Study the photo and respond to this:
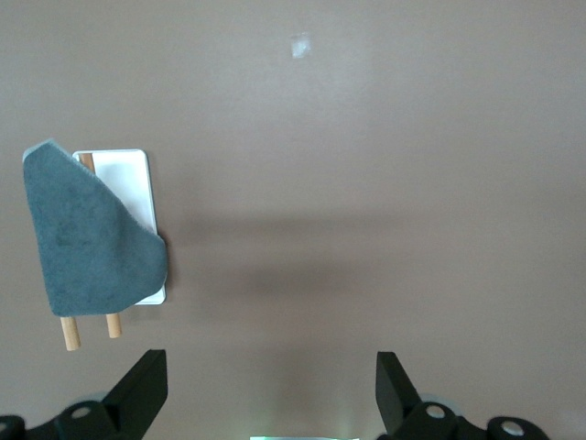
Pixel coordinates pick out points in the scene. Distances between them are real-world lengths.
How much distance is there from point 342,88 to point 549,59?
0.28m

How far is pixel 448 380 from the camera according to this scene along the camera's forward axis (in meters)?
0.59

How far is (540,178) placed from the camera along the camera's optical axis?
509 millimetres

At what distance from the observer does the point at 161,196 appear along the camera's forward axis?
0.53m

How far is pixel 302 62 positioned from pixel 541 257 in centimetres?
45.8

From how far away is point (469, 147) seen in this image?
50.0cm

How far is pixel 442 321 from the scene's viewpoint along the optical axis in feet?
1.85

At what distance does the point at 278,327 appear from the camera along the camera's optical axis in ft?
1.88

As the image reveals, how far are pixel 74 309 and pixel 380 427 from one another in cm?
52.2

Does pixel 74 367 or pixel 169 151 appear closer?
pixel 169 151

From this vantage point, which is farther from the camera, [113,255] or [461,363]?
[461,363]

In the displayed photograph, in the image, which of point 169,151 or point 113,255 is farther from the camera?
point 169,151

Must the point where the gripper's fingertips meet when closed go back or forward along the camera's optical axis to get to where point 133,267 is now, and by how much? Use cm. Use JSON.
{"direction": "forward", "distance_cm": 30.0}

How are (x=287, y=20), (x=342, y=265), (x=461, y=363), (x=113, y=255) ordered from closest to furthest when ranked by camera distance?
(x=113, y=255) < (x=287, y=20) < (x=342, y=265) < (x=461, y=363)

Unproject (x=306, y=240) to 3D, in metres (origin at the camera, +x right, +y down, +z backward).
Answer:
(0.016, 0.025, -0.537)

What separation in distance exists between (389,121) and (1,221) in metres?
0.60

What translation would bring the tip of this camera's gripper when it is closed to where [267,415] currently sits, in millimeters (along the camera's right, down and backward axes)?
(-38, 271, -450)

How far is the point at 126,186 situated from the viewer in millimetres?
516

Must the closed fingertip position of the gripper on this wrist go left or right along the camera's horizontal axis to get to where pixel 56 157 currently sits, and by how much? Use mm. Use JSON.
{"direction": "left", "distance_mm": 239}

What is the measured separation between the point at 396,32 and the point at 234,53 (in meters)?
0.22

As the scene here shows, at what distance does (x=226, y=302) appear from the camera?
564 millimetres

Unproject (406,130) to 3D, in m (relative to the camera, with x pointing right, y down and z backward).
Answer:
(0.156, -0.131, -0.497)

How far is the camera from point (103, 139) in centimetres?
50.6

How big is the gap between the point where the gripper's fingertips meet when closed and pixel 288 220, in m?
0.37

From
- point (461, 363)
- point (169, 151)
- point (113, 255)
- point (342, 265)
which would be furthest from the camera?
point (461, 363)

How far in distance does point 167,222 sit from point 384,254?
0.33 meters

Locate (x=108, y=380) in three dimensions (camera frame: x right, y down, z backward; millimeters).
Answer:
(-321, 268, -602)
